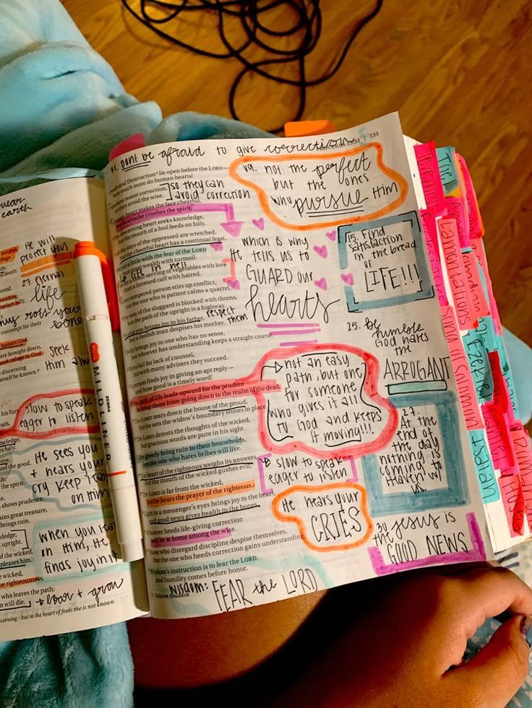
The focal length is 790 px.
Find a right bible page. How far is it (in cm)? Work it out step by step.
Location: (286, 370)
Opposite edges: (250, 139), (319, 587)
Size in pixels = √((319 - 250)² + (587 - 139)²) = 453 px
True size ≈ 19.9 cm
Depth = focal length · true size / size in pixels = 790 · 19.9 / 453 = 34.7 cm
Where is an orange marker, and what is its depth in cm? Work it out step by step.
Location: (108, 392)
Opposite edges: (87, 241), (132, 559)
Size in pixels = √((132 - 87)² + (559 - 241)²) = 321 px
True size ≈ 14.1 cm
Depth = focal length · true size / size in pixels = 790 · 14.1 / 321 = 34.7 cm
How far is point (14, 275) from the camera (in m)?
0.364
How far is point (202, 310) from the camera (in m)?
0.349
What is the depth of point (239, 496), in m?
0.340
